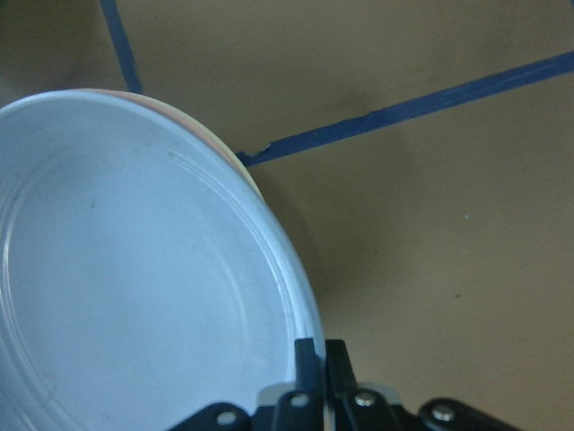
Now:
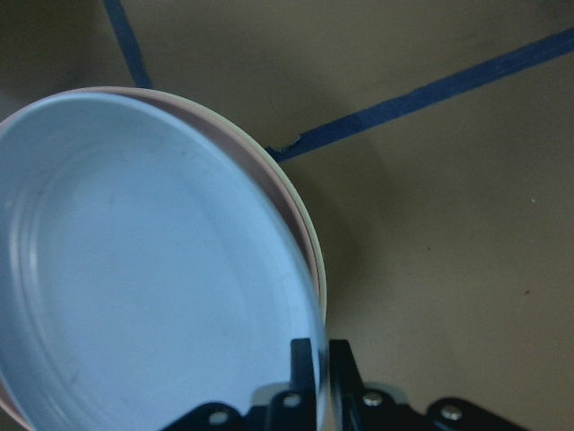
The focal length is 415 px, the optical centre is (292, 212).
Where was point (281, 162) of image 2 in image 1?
[250, 167]
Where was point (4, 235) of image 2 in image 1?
out of view
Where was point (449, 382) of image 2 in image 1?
[386, 370]
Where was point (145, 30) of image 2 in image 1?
[139, 40]
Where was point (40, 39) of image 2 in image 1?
[43, 40]
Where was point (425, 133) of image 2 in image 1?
[378, 151]
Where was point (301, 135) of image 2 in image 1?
[271, 144]
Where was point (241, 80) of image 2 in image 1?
[221, 91]
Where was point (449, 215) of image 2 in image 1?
[394, 223]
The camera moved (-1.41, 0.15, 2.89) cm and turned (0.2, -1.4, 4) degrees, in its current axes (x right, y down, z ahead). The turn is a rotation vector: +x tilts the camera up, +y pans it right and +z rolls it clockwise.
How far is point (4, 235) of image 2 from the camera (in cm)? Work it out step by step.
In image 1: out of view, so can't triangulate
Depth by eye: about 21.7 cm
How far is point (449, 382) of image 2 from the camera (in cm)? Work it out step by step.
In image 1: (386, 370)
Lens distortion: small
Corrected for the turn = (386, 370) rotated by (-0.2, 1.4, -4) degrees = (408, 365)
Shift in x = 408 - 449 = -41 px
Pixels from centre = 408 - 292 = 116 px
Depth = (focal length * move right - pixels from centre * move ahead) / shift = (415 * (-1.41) - 116 * 2.89) / (-41) = (-585.15 - 335.24) / (-41) = -920.39 / (-41) = 22.4 cm
